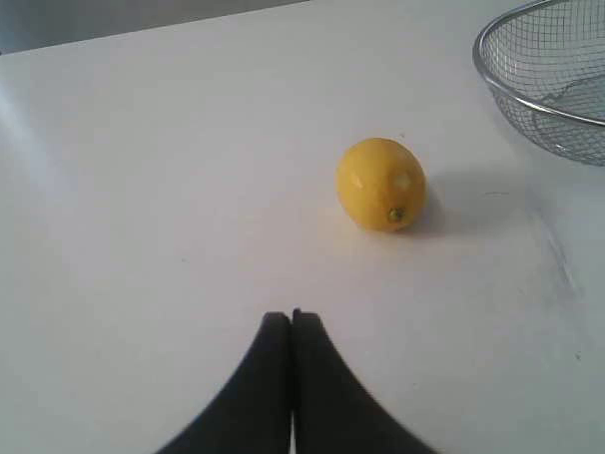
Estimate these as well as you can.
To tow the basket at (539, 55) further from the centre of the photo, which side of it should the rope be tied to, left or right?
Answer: right
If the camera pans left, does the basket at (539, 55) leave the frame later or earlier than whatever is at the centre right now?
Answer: earlier
